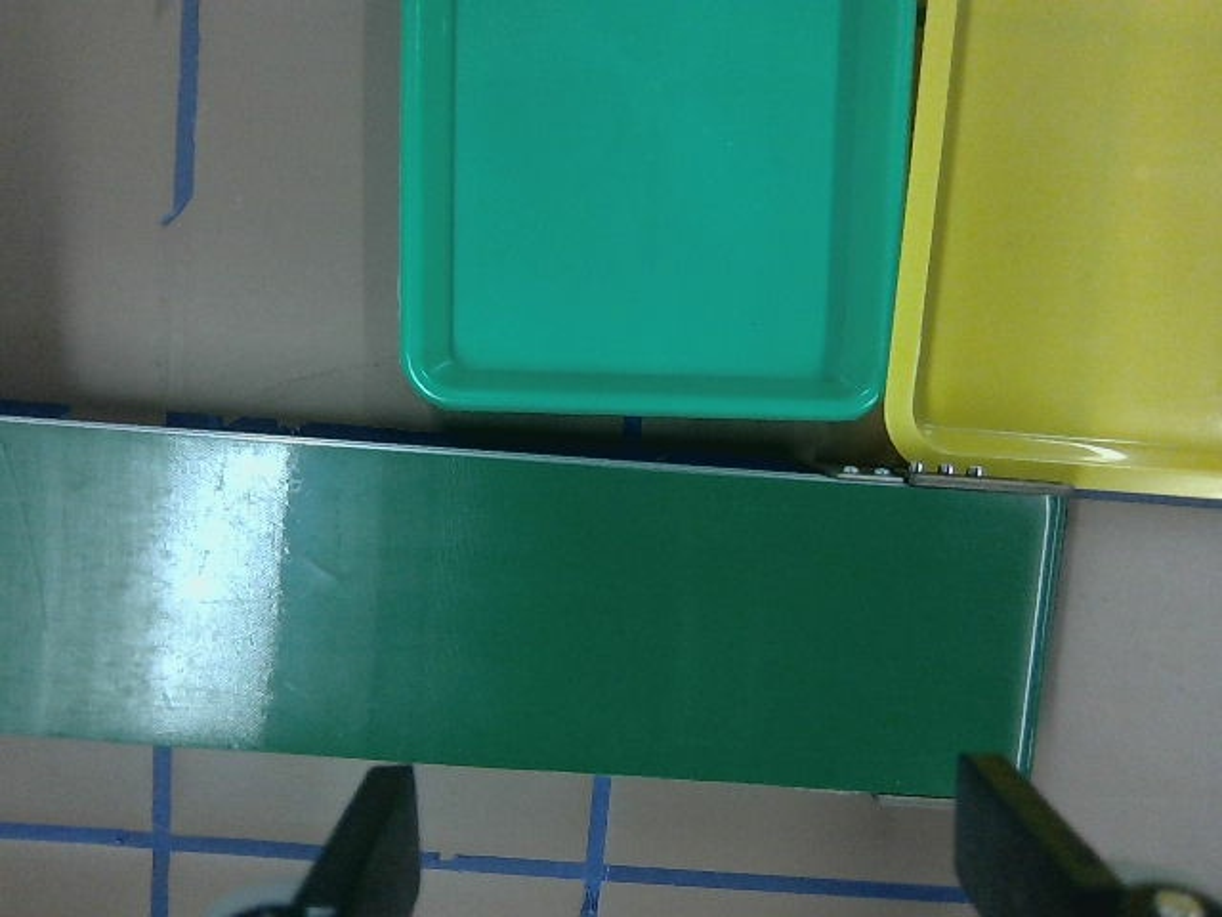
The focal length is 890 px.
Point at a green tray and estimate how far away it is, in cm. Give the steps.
Position in the image: (655, 186)
Endpoints: (403, 203), (899, 210)
Apparent size = √((899 − 403)² + (210 − 203)²) = 496 px
Real size ≈ 24.8 cm
Distance from the camera = focal length × real size ÷ apparent size = 890 × 24.8 ÷ 496 = 44.5 cm
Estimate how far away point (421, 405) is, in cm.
47.9
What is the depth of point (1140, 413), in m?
0.483
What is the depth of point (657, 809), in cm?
50.2
